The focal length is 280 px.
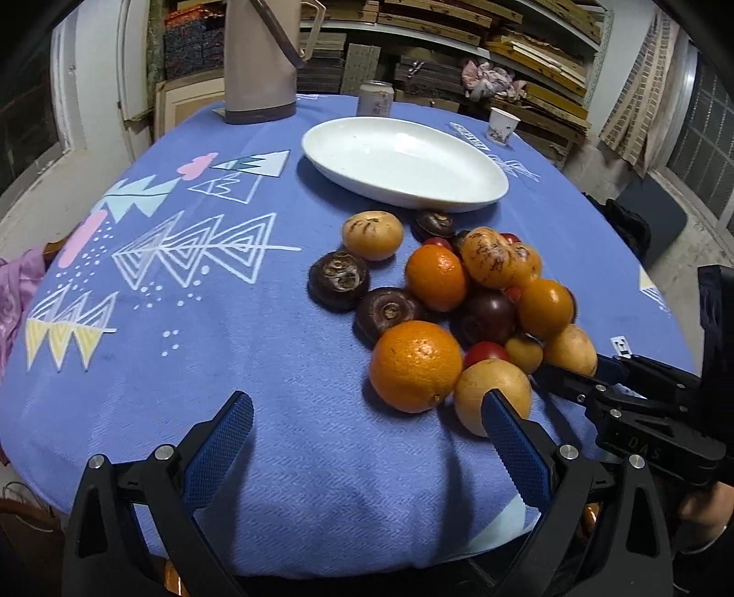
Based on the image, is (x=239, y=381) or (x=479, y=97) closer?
(x=239, y=381)

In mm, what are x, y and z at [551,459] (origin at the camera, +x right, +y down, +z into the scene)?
(53, 42, 61)

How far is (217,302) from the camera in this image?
17.4 cm

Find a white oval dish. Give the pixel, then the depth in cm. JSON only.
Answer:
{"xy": [404, 161], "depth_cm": 33.6}

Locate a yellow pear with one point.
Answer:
(491, 386)

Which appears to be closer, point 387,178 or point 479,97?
point 387,178

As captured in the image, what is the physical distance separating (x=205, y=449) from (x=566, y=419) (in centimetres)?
20.6

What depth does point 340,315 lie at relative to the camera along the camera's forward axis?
182mm

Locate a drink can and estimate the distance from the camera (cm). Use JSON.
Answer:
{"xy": [375, 98], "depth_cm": 39.8}

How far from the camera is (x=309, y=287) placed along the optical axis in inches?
7.60

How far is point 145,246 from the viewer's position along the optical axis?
19.7 cm

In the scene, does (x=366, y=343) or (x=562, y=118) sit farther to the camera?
(x=562, y=118)

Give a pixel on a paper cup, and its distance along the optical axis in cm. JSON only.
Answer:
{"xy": [503, 126], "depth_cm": 48.9}

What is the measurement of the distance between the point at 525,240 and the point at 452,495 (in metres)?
0.271

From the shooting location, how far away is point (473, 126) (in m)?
0.600

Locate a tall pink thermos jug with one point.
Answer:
(259, 60)

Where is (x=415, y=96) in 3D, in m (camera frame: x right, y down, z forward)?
(0.249, -1.129, 1.146)

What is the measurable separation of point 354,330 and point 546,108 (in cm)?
172.8

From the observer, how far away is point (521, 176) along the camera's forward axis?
0.416 meters

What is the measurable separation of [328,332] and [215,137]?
446mm

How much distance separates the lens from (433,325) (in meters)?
0.138

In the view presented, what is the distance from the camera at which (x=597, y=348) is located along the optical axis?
195 millimetres
